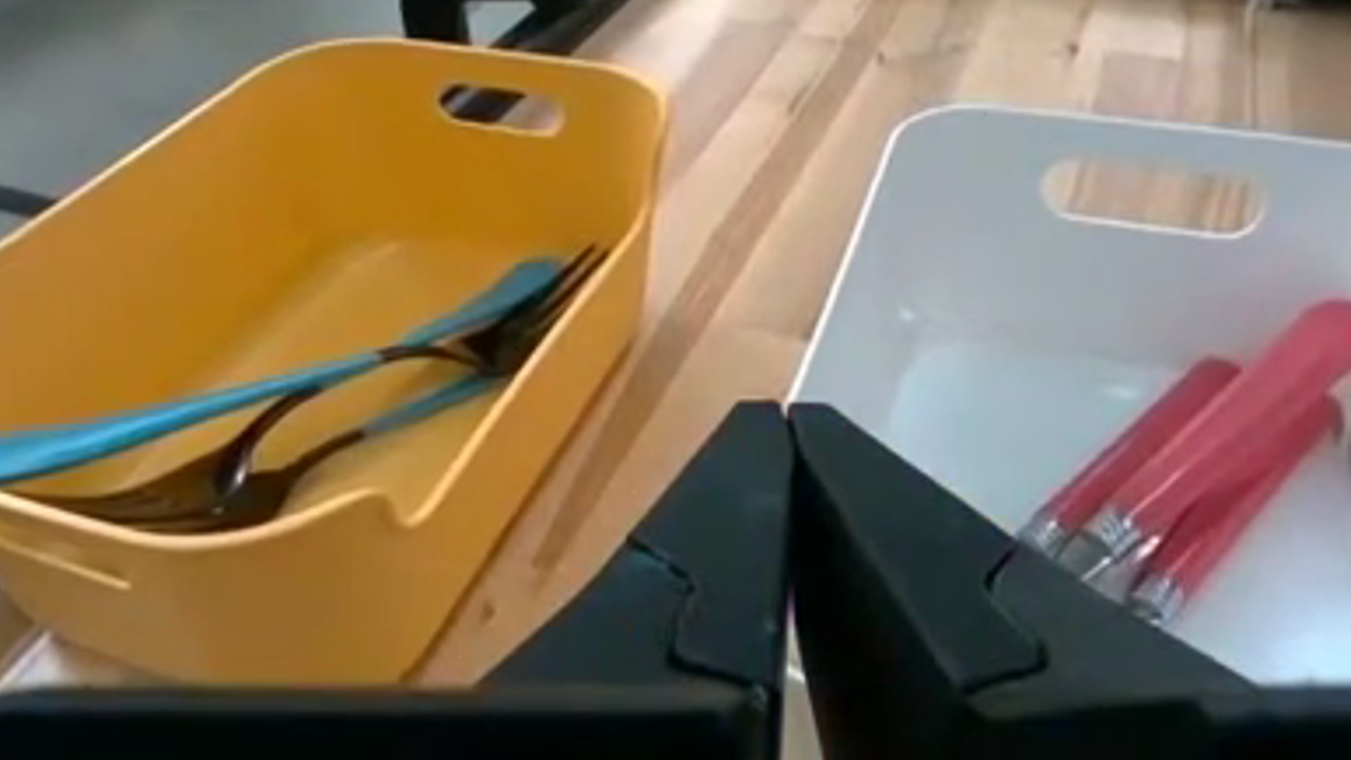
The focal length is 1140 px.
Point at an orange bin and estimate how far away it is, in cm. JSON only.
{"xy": [320, 211], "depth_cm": 39.6}
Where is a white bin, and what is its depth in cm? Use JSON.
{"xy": [1020, 316], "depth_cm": 34.1}
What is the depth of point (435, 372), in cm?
35.6
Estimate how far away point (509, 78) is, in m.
0.369
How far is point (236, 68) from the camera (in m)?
2.668
